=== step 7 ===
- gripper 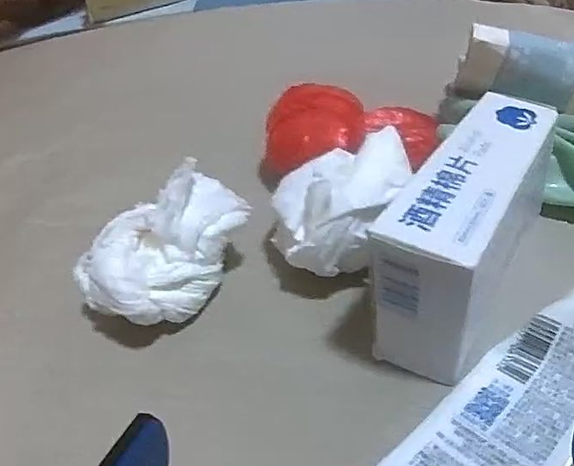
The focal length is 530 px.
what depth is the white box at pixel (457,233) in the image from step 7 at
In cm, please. around 13.6 cm
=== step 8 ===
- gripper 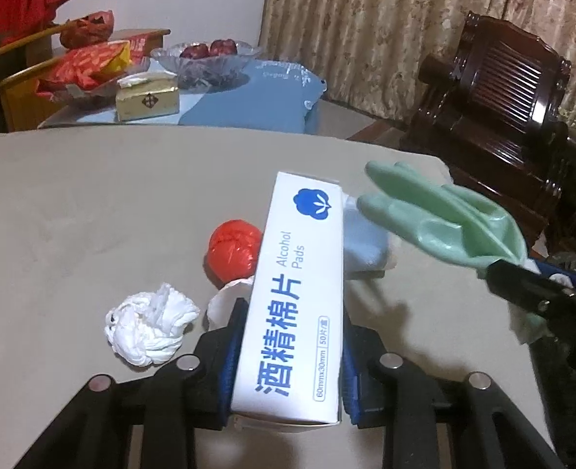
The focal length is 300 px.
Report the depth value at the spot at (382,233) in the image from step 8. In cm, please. around 26.2 cm
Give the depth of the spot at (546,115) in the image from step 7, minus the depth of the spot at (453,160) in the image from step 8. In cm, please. -92.2 cm
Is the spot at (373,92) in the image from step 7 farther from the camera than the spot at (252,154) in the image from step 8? no
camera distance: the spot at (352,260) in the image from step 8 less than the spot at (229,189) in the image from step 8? yes
